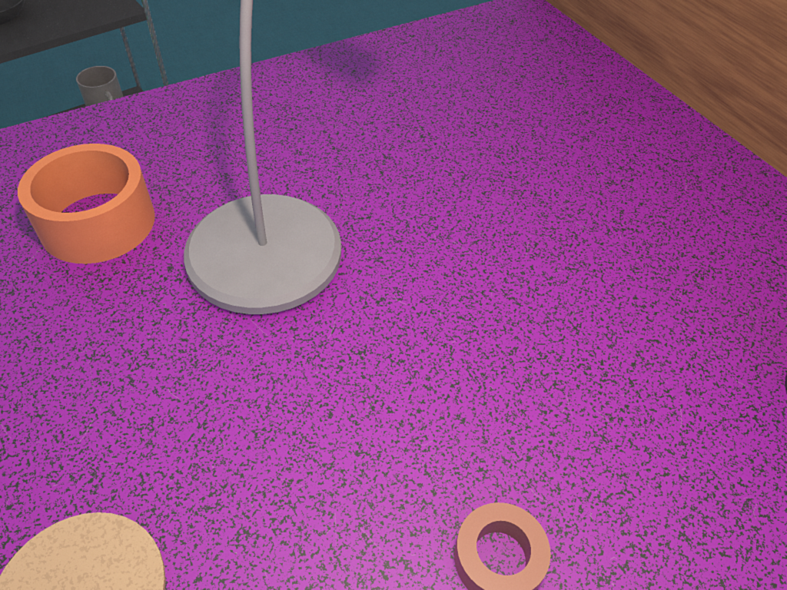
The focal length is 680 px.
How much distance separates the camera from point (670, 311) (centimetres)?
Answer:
Approximately 54.3 centimeters.
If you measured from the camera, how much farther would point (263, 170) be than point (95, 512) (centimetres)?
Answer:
It's 21.6 centimeters deeper.
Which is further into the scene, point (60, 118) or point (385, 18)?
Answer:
Point (385, 18), by depth.
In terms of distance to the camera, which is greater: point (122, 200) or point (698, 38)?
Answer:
Point (698, 38) is further away.
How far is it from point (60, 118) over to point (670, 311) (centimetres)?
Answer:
Close to 59.9 centimeters.
